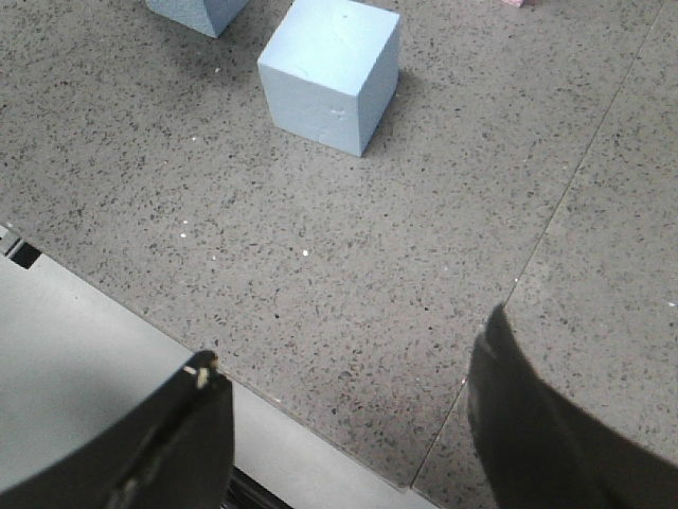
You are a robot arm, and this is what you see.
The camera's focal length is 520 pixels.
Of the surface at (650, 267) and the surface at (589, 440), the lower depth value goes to the surface at (589, 440).
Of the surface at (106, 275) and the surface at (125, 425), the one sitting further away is the surface at (106, 275).
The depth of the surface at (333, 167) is 32.0 centimetres.
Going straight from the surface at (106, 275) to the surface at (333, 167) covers 14.6 centimetres.
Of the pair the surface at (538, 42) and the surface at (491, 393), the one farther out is the surface at (538, 42).
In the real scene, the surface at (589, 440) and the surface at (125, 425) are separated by 6.9 centimetres, point to point.
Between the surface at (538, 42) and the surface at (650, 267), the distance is 16.3 centimetres.
